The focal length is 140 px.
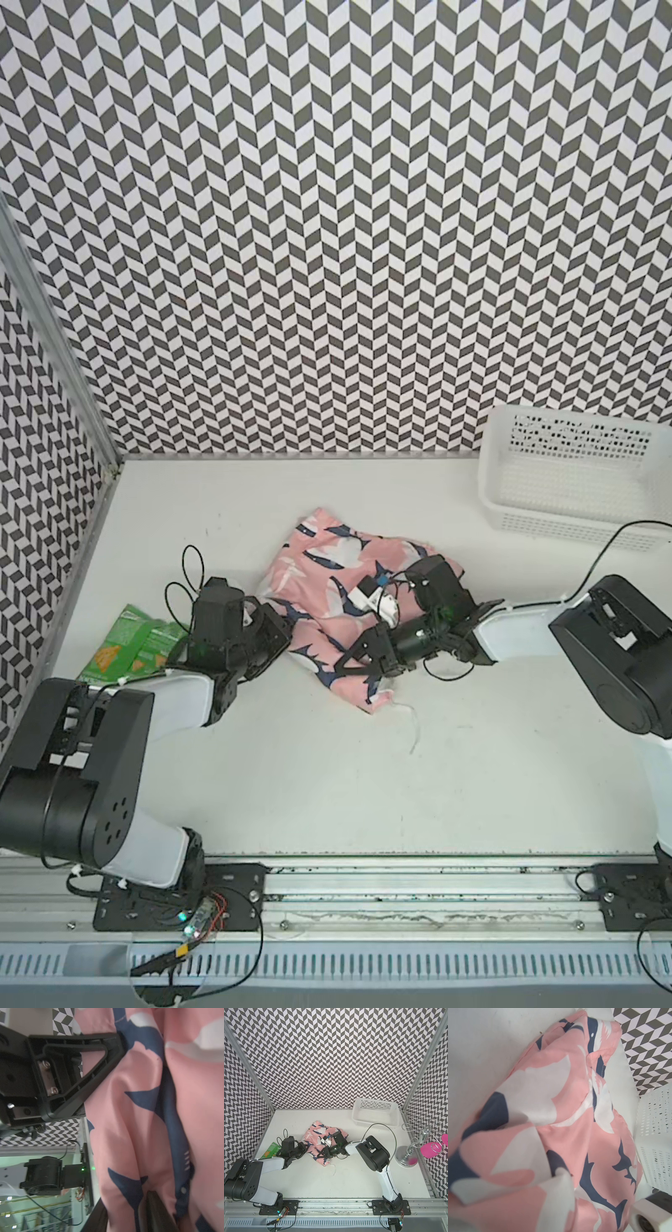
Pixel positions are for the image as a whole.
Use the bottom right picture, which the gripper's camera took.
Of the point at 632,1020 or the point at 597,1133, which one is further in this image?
the point at 632,1020

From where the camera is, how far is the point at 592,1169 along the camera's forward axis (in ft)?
0.60

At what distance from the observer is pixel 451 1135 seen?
7.6 cm

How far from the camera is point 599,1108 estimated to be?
21.1 cm

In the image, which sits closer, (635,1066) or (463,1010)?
(463,1010)

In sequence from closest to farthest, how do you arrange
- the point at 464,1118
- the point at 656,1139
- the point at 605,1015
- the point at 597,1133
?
the point at 464,1118 < the point at 597,1133 < the point at 605,1015 < the point at 656,1139

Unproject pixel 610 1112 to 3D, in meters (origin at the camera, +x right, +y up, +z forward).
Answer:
(0.073, 0.010, 0.232)

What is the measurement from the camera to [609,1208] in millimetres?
176

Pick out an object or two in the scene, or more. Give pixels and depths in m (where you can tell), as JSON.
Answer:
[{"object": "shorts", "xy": [543, 1131]}, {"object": "white perforated basket", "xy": [660, 1137], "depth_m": 0.420}]

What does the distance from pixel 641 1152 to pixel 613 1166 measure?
0.30m

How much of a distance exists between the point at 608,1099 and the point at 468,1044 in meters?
0.20

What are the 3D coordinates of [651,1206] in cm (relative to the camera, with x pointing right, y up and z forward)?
(8.7, -7.9, 15.3)

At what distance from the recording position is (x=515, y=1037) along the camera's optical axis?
12.5cm

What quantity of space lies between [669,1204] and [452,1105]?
0.675ft

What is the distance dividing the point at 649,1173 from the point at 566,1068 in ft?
1.73

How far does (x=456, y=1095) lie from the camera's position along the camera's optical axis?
81mm

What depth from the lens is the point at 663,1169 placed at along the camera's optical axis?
0.45 meters

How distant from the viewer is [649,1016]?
0.37 m
